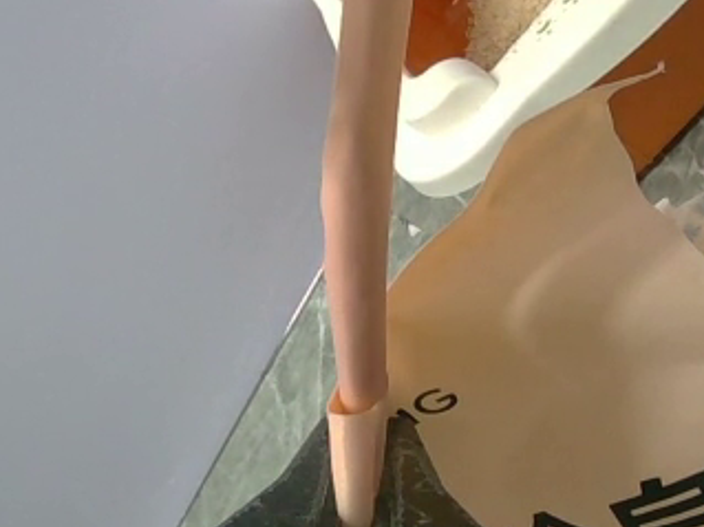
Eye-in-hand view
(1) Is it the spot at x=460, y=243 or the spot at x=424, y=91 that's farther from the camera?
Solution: the spot at x=424, y=91
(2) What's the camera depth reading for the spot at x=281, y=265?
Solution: about 73.2 cm
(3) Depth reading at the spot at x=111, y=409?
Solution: about 70.7 cm
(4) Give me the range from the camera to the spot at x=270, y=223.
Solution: about 71.8 cm
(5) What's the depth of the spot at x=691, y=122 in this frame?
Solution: about 43.3 cm
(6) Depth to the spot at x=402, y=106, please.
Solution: about 41.1 cm
